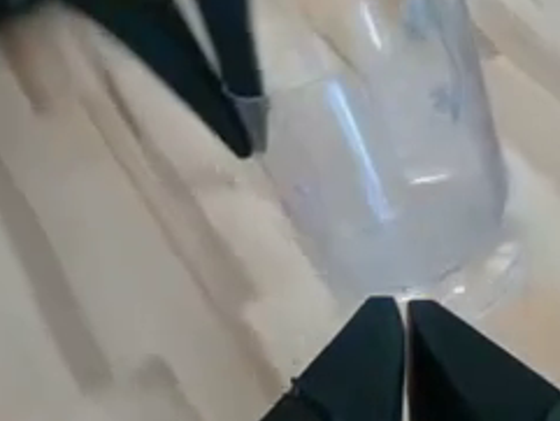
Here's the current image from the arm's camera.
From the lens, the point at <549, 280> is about 0.374 meters away.
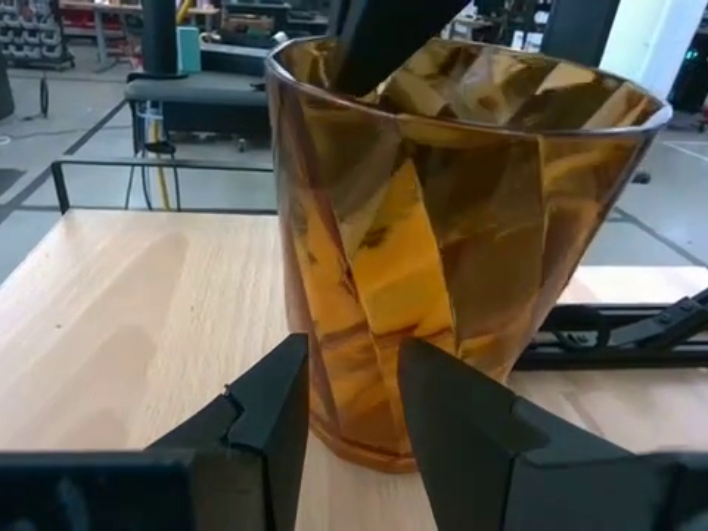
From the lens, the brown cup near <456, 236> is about 0.099 meters away.
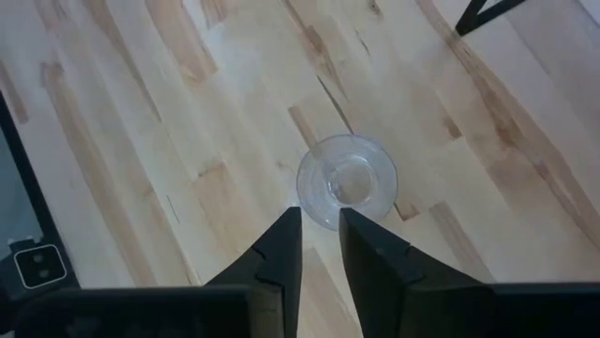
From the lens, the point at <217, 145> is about 0.334 meters away.
